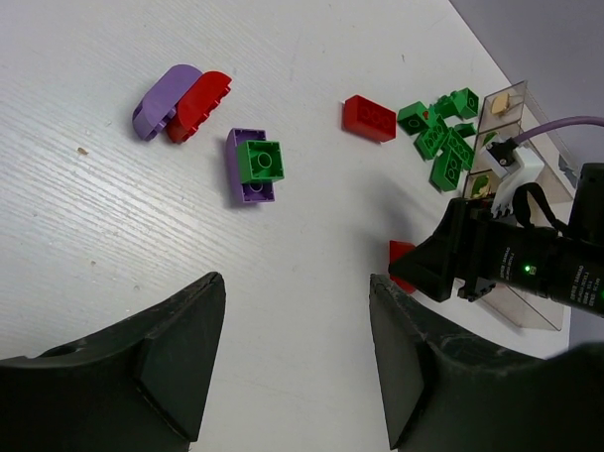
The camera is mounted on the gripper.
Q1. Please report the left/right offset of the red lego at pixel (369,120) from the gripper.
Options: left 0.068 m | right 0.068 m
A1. right 0.068 m

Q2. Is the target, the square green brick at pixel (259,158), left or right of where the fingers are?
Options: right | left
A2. left

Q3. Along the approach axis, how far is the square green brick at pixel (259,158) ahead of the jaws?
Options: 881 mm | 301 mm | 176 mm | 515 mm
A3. 176 mm

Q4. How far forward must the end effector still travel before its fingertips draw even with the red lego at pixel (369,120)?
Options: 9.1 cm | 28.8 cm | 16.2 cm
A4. 28.8 cm

